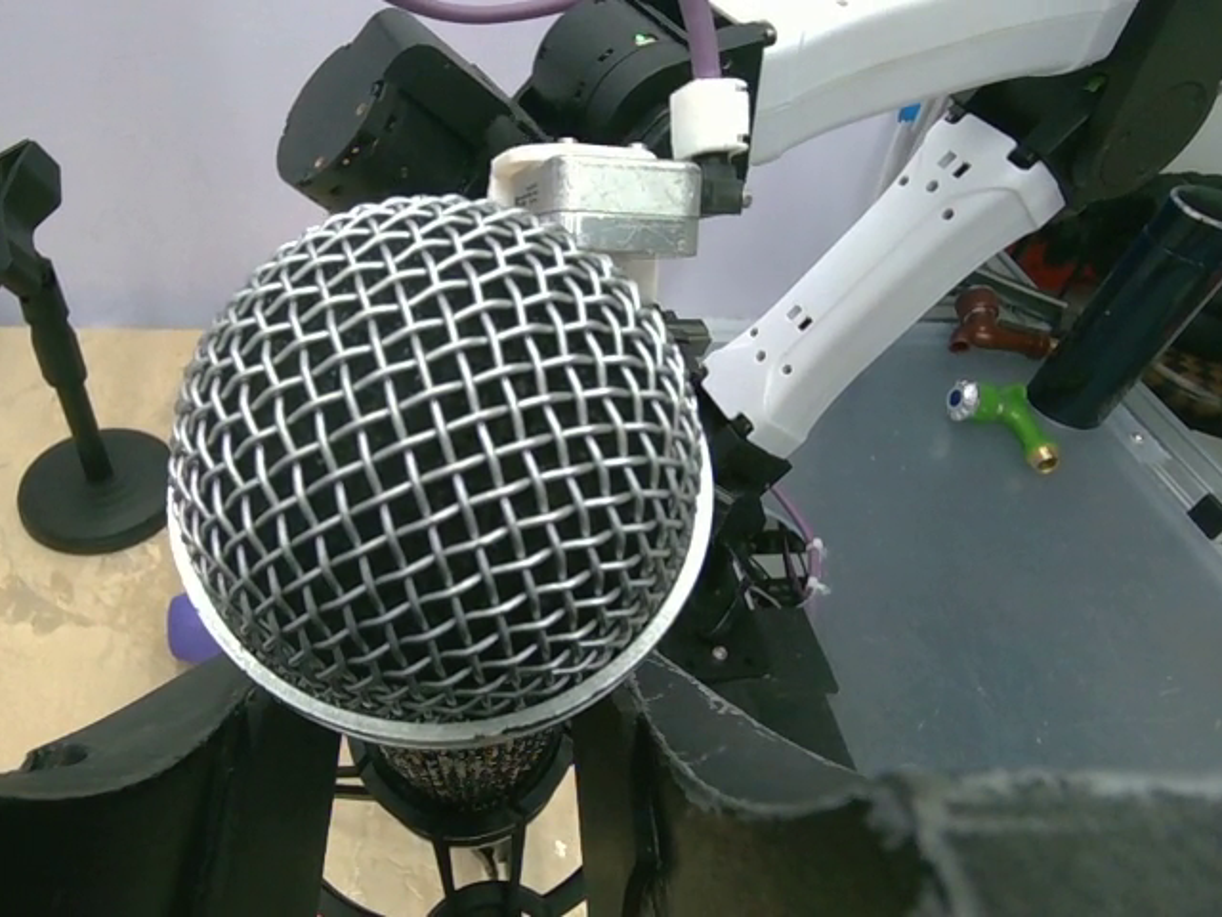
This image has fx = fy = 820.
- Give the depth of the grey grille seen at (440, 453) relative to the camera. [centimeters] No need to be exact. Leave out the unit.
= 7
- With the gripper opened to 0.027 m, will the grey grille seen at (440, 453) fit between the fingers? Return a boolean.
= False
